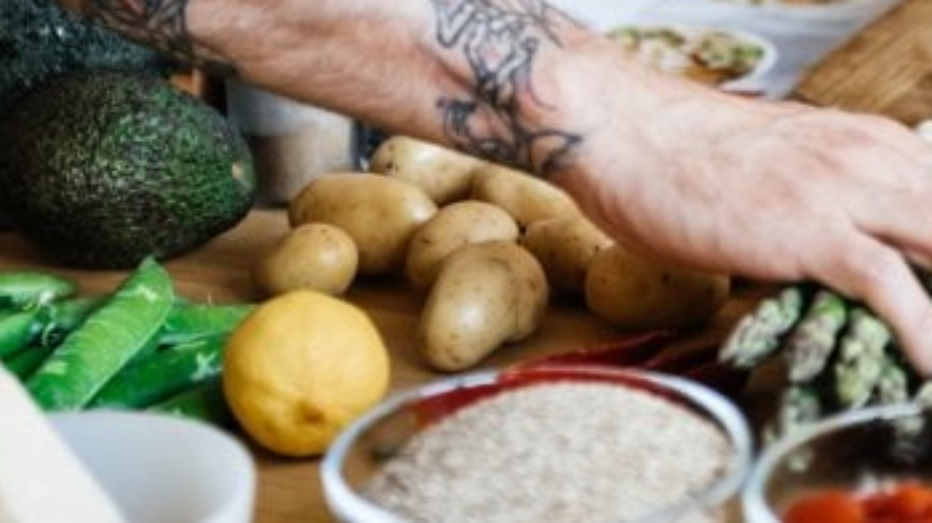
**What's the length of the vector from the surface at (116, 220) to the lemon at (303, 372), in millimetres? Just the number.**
211

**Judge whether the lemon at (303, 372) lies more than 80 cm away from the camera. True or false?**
True

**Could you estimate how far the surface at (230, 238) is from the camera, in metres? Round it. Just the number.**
2.06

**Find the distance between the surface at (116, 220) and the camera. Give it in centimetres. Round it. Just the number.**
198

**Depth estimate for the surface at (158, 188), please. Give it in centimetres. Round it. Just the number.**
199

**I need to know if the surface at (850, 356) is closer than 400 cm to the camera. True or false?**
True

